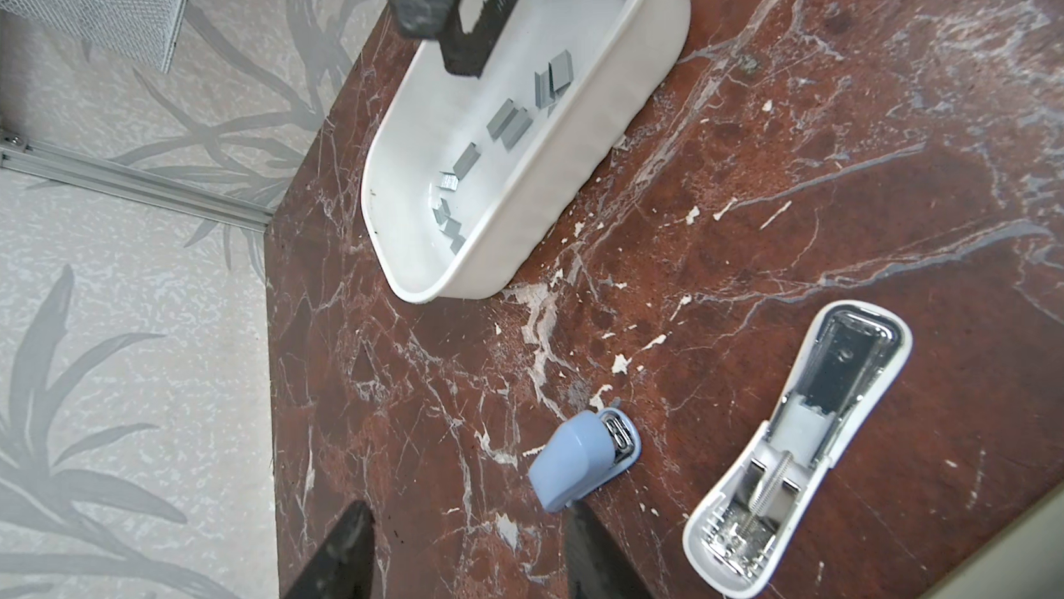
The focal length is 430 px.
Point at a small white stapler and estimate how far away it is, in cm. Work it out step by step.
Pixel: (798, 448)
Edges: (707, 584), (881, 307)
Span in pixels = √((881 - 707)² + (584 - 307)²) = 327 px
True span ≈ 11.4 cm
Depth = focal length × true span / span in pixels = 430 × 11.4 / 327 = 15.0 cm
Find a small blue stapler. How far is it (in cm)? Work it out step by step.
Pixel: (581, 460)
Edges: (532, 486), (631, 423)
Span in pixels = √((631 - 532)² + (486 - 423)²) = 117 px
True span ≈ 6.0 cm
Depth = focal length × true span / span in pixels = 430 × 6.0 / 117 = 22.1 cm
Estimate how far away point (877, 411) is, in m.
0.158
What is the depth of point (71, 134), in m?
0.622
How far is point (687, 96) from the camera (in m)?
0.232
